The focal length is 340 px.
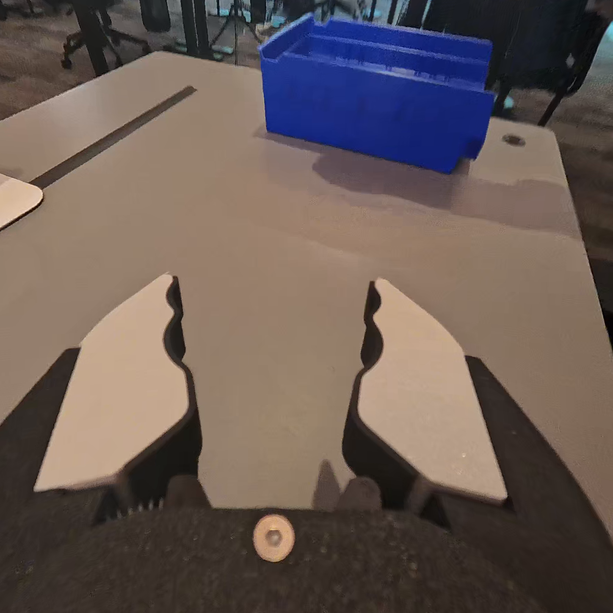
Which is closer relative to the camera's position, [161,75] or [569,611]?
[569,611]

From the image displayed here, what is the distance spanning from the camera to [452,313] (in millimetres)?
313

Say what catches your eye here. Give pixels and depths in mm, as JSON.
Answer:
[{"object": "blue box", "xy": [372, 103], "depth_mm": 421}, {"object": "grey table", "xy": [267, 231], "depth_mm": 356}]

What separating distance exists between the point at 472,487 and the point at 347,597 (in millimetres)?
31

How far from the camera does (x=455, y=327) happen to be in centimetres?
30.3

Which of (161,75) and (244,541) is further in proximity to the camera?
(161,75)

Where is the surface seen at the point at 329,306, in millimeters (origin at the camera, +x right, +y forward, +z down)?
(18, 301, 0)

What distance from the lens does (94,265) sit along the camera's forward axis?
298mm

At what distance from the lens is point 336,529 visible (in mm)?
51

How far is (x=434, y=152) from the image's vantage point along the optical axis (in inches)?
17.64

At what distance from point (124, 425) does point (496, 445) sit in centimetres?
7.4

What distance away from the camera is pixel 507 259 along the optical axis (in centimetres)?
36.9

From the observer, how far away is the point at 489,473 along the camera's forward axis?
66 mm

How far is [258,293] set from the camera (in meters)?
0.30

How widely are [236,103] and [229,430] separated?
1.750 ft

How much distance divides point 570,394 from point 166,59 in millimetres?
822

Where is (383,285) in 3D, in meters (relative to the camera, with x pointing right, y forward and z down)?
(0.026, 0.122, -0.008)
